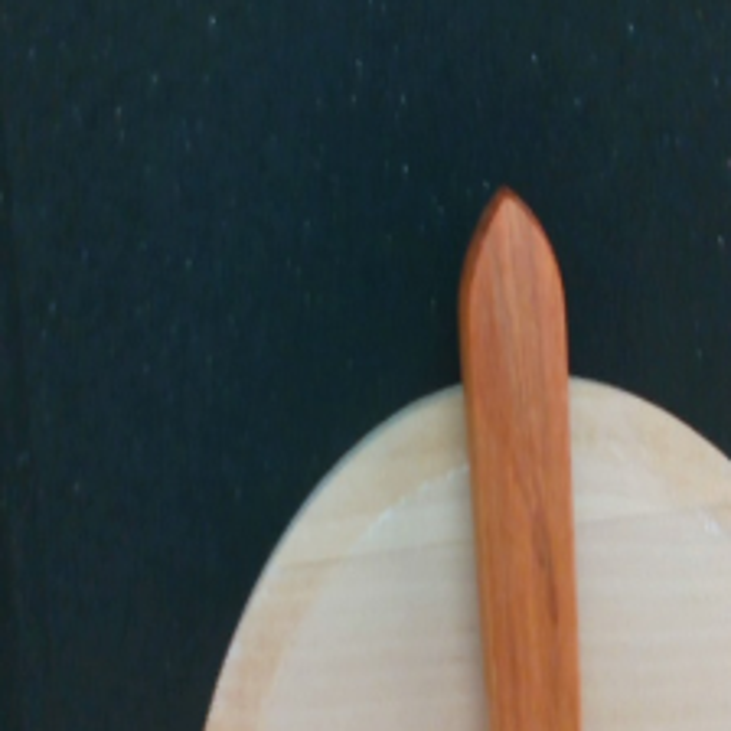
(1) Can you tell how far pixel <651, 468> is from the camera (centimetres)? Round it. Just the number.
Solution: 14
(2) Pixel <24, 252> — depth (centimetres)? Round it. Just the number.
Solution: 15
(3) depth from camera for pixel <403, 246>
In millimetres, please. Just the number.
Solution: 151
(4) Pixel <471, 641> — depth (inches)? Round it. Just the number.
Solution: 6
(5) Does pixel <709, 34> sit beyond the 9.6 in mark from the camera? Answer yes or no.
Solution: no
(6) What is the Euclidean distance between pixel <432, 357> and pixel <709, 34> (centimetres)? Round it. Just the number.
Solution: 7
